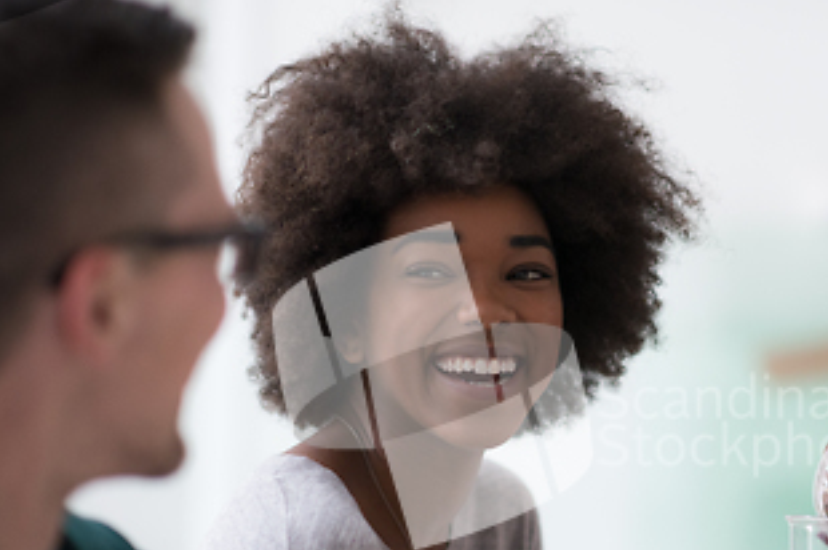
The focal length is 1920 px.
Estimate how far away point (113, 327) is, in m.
1.015
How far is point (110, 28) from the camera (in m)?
1.006
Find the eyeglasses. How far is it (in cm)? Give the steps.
Pixel: (172, 241)
Opposite edges: (52, 268), (268, 230)
Size in pixels = √((268 - 52)² + (268 - 230)²) = 219 px
Actual size ≈ 12.2 cm
Distance from the camera = focal length × actual size / size in pixels = 1920 × 12.2 / 219 = 107.0 cm
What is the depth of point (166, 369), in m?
1.049
